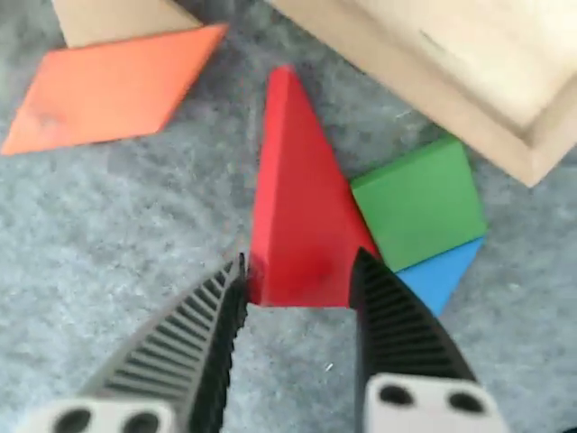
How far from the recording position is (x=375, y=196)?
0.435 feet

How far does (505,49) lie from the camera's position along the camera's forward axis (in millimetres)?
119

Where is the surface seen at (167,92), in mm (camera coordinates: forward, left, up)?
(115, 34, 35)

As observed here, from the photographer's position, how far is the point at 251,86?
12.1cm

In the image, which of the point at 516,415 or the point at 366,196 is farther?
the point at 516,415

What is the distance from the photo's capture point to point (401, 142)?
13.1 cm

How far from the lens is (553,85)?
12.3 centimetres

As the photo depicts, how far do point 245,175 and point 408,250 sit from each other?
62mm

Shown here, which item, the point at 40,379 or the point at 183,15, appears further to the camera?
the point at 40,379

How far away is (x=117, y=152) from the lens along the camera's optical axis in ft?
0.43

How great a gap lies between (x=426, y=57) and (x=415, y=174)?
0.04m

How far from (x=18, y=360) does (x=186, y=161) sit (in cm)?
11.5

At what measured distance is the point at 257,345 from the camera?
0.546 ft

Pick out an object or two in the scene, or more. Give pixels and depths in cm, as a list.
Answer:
- red triangle (297, 226): 12.0 cm
- blue triangle (442, 275): 14.6 cm
- tray (469, 100): 12.5 cm
- orange parallelogram (113, 86): 11.3 cm
- green square (419, 203): 13.3 cm

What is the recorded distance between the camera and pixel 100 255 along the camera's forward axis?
14.7 centimetres

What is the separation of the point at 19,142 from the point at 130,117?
3.4cm

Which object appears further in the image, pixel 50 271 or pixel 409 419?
pixel 50 271

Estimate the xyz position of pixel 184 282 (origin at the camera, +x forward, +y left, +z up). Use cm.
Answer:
(15.3, 3.9, -2.5)
